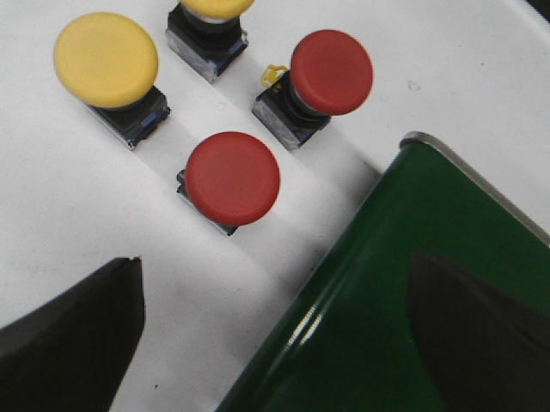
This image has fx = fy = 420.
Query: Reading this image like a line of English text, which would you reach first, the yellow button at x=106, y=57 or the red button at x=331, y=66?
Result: the yellow button
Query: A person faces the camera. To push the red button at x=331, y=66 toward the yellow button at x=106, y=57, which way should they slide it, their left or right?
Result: right
